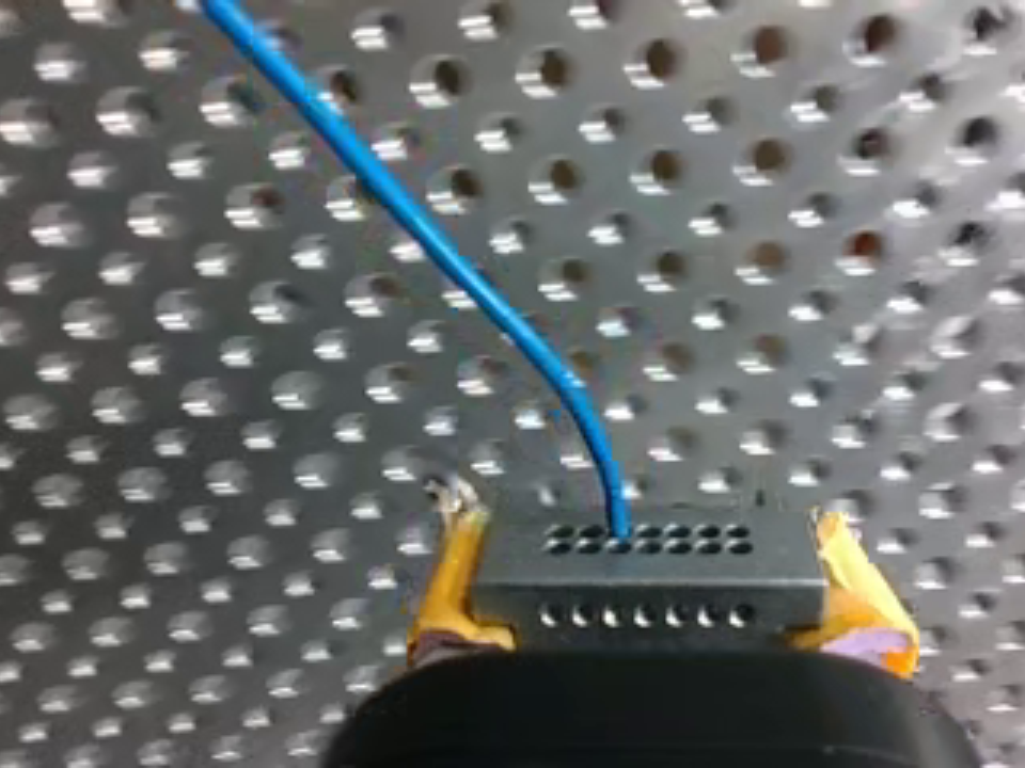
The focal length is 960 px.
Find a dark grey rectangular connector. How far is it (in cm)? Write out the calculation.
Position in the image: (712, 584)
Edges: (478, 577), (821, 577)
Span in the image = 821 − 478 = 343 px
Real span ≈ 4.1 cm
Depth = focal length × real span / span in the image = 960 × 4.1 / 343 = 11.5 cm
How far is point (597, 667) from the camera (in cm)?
8.1
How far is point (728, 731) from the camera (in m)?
0.075
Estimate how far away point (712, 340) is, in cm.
20.4
